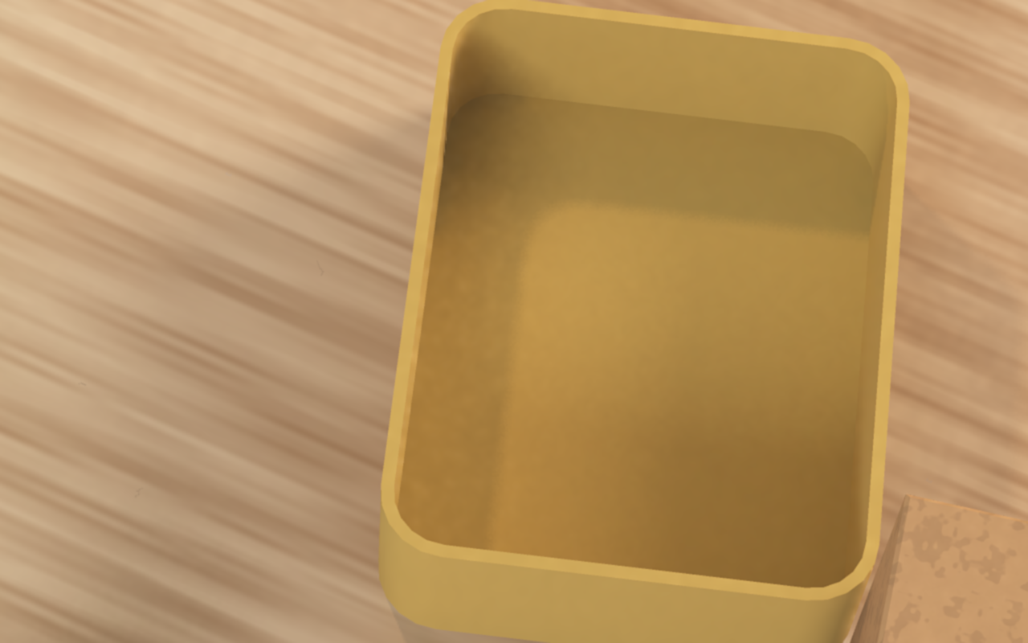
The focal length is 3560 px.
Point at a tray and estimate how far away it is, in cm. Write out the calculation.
Location: (646, 331)
Edges: (406, 305), (891, 363)
Apparent span = √((891 - 406)² + (363 - 305)²) = 488 px
Real span ≈ 9.0 cm
Depth = focal length · real span / apparent span = 3560 · 9.0 / 488 = 65.7 cm
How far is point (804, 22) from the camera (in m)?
0.73
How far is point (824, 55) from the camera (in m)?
0.69
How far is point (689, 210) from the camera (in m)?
0.70
